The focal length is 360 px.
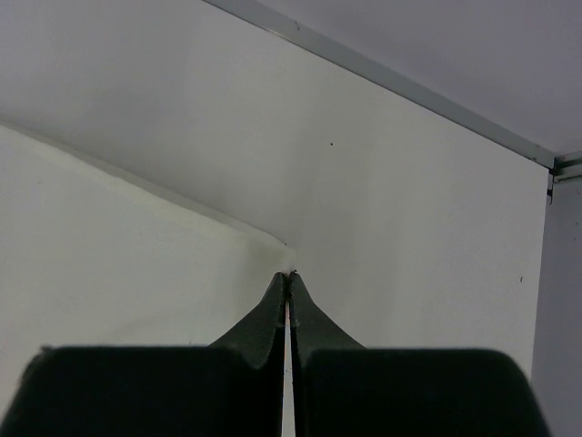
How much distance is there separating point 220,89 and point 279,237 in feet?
0.43

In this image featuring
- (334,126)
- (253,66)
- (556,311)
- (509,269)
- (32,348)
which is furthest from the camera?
(556,311)

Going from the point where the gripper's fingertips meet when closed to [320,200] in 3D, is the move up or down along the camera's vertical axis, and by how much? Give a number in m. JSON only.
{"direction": "up", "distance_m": 0.037}

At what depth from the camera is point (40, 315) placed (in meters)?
0.23

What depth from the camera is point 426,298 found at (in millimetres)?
349

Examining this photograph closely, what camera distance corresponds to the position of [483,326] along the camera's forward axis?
374mm

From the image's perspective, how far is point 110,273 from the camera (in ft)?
0.81

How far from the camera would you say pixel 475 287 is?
375 mm

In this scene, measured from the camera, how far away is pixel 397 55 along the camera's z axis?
1.141 feet

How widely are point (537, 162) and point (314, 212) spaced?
0.33 metres

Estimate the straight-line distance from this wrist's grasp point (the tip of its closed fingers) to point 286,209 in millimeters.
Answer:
156

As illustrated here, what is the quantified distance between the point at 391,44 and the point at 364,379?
0.36 metres

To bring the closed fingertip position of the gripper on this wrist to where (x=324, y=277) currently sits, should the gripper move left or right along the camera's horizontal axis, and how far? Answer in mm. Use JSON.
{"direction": "right", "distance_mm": 32}

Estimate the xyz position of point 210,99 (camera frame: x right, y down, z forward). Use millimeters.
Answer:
(-64, -97, 287)

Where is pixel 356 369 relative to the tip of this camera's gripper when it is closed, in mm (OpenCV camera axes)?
(8, -7, -117)

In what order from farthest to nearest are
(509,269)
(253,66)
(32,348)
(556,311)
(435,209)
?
(556,311)
(509,269)
(435,209)
(253,66)
(32,348)

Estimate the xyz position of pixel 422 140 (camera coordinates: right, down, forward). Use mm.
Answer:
(137, -81, 365)

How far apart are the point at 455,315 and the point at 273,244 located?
8.28 inches

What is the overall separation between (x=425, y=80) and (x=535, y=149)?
19.3cm

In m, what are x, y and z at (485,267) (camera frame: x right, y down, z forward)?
(0.212, 0.052, 0.383)

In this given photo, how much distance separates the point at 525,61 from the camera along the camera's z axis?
320 mm

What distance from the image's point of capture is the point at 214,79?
290 mm

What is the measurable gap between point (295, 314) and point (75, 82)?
0.25 metres

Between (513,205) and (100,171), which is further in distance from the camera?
(513,205)

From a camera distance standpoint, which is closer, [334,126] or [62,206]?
[62,206]

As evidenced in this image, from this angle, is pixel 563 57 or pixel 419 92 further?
pixel 419 92

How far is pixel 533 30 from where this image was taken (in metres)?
0.29
